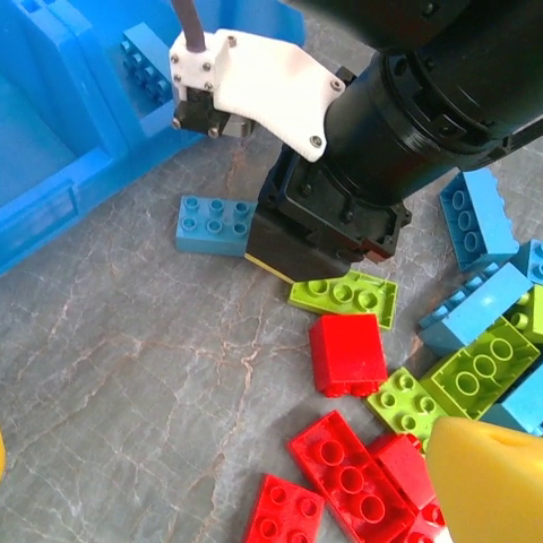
In the picture, do the jaws of the gripper sit to the left or to the right of the red lego located at x=347, y=355?

left

Can you tell me which way the gripper should slide sideways to avoid the light blue brick located at x=487, y=294?

left

Hey, can you tell whether the gripper is left or right of the green brick located at x=468, y=379 in this picture?

left

